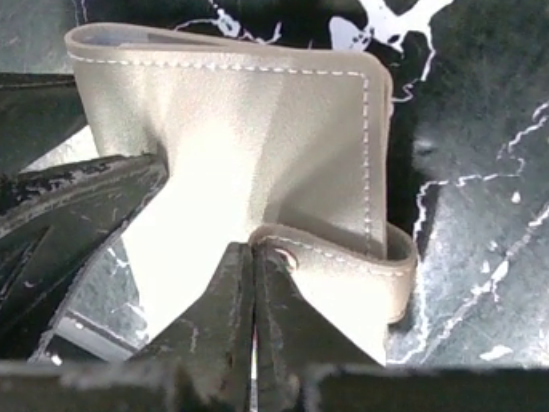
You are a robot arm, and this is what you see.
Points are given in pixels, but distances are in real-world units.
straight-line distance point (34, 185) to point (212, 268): 6.1 cm.
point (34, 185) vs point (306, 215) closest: Point (34, 185).
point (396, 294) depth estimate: 14.6 cm.
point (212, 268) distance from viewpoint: 17.1 cm.
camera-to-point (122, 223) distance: 14.9 cm.
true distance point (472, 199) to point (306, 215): 3.7 cm.
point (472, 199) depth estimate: 14.1 cm.
